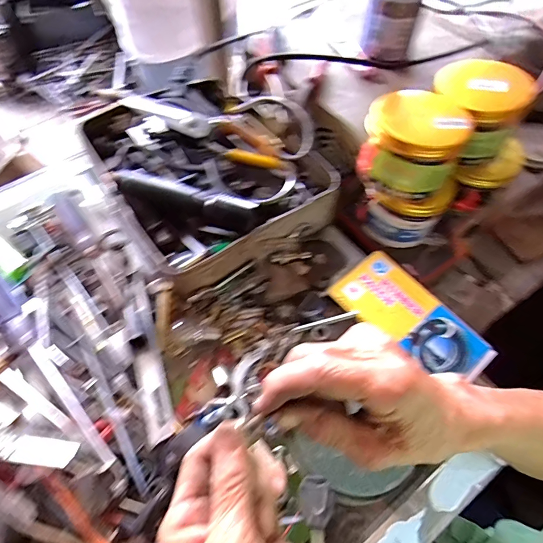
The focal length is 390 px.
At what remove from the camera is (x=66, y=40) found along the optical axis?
1961 mm

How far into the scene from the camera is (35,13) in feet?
6.090

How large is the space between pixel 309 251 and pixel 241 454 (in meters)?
0.231

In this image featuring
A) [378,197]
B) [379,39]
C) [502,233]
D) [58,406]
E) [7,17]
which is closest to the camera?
[58,406]

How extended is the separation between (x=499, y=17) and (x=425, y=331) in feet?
1.614

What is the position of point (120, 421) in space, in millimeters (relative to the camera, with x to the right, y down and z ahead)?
(-124, 123, 317)

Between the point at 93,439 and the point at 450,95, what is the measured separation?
17.49 inches

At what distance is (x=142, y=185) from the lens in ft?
1.209

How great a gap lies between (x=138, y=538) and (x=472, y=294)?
0.462m

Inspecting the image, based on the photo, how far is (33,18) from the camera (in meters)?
1.839

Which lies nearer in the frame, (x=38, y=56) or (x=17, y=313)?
(x=17, y=313)

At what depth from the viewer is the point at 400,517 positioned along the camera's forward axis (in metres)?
0.304

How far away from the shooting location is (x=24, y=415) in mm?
294

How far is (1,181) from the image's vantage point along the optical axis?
0.831 meters

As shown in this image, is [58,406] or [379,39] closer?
[58,406]

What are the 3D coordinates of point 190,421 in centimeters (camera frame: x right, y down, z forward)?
(-6.9, 12.7, 32.9)

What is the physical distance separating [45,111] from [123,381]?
2086 mm

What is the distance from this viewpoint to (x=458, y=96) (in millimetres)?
383

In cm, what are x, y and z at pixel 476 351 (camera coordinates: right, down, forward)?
(18.2, 7.1, 34.3)

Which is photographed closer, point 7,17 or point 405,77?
point 405,77

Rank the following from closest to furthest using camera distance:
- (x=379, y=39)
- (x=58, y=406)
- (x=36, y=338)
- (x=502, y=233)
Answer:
(x=58, y=406), (x=36, y=338), (x=379, y=39), (x=502, y=233)

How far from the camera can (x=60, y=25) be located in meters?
1.913

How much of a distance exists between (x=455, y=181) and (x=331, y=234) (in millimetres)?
135
